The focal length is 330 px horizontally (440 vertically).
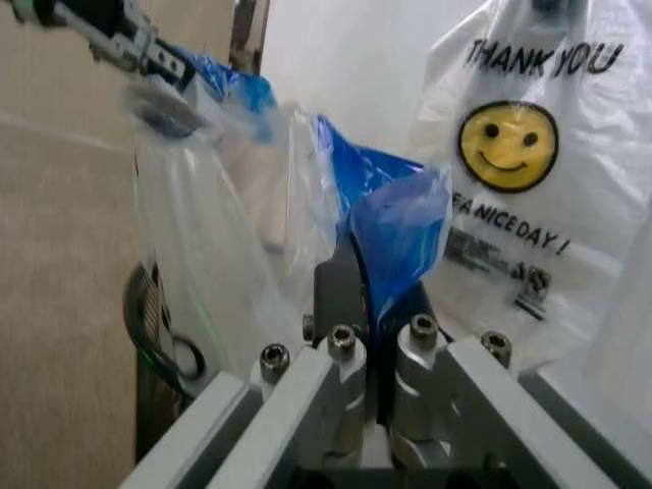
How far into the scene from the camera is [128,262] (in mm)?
852

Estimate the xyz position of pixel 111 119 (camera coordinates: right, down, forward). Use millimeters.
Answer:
(-1169, -523, 1803)

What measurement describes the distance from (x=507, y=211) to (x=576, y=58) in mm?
140

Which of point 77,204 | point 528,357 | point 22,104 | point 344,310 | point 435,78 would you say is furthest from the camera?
point 22,104

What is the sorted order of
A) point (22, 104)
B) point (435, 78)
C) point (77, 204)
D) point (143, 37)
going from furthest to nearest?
1. point (22, 104)
2. point (77, 204)
3. point (435, 78)
4. point (143, 37)

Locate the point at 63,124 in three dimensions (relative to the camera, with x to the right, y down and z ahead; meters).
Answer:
(-1.350, -0.473, 1.693)

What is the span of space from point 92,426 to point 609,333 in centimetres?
64.0

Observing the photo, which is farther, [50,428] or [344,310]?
[50,428]

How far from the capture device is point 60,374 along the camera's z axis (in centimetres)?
50.8

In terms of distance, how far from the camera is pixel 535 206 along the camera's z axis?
38.5 centimetres

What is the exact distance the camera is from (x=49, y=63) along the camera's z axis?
1629 millimetres

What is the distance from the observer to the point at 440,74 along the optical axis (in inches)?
19.40

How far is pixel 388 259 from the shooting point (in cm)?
12.4

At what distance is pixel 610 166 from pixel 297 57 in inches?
26.83

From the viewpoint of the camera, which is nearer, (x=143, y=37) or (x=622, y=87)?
(x=143, y=37)

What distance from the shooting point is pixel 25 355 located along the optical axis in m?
0.52

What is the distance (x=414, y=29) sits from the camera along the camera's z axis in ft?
1.81

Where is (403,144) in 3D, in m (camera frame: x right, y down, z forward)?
(0.137, -0.130, 0.560)

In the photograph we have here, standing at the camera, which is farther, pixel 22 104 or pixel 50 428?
pixel 22 104

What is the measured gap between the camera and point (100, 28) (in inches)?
9.58

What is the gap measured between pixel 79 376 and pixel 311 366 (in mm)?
597

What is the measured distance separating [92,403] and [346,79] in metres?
0.62

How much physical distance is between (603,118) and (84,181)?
4.954 feet
